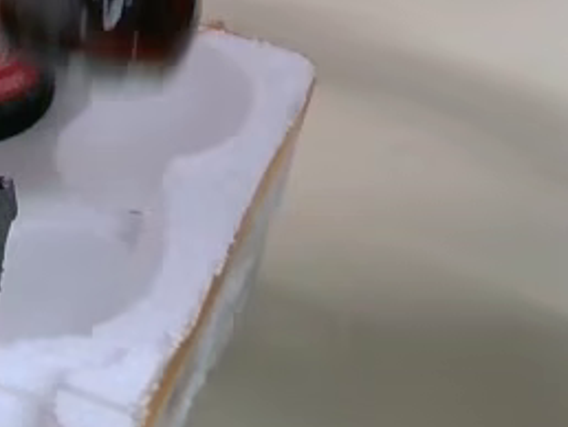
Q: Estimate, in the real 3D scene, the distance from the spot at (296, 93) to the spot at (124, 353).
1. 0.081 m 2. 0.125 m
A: 2.
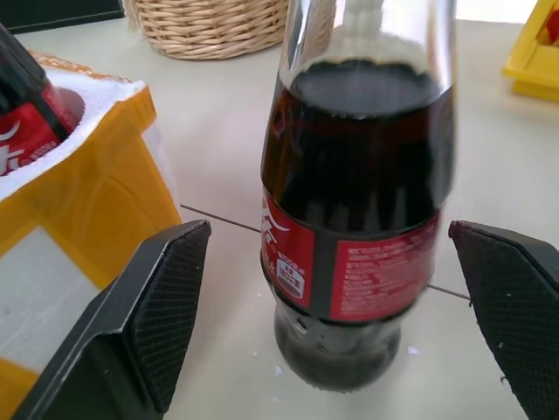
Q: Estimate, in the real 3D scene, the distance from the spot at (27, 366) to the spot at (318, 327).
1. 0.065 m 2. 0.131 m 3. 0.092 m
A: 3.
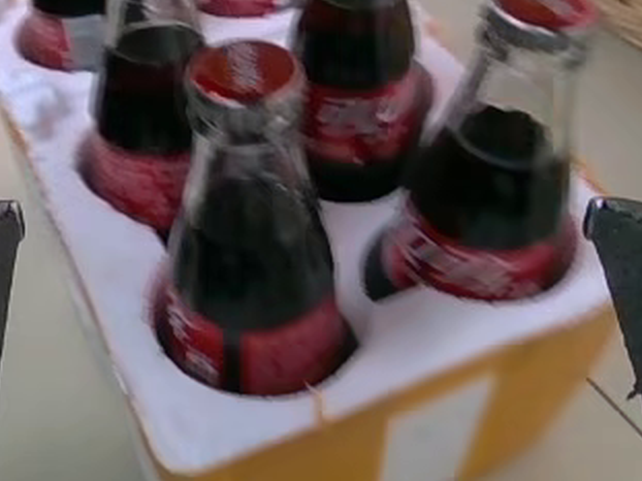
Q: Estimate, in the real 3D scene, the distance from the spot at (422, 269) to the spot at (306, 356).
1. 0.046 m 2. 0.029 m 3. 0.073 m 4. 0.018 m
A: 1.
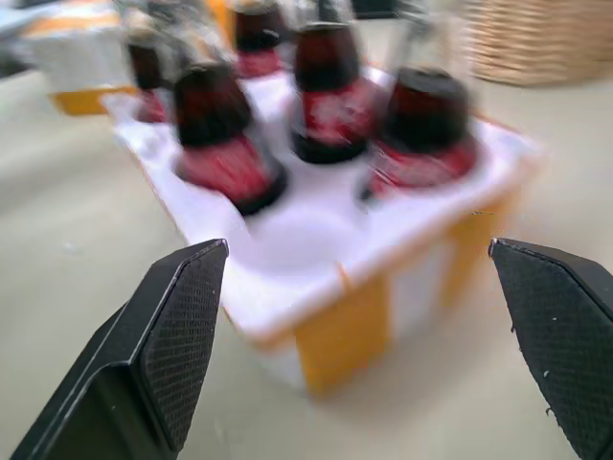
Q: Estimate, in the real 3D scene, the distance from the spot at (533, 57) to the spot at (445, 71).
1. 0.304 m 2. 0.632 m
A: 1.
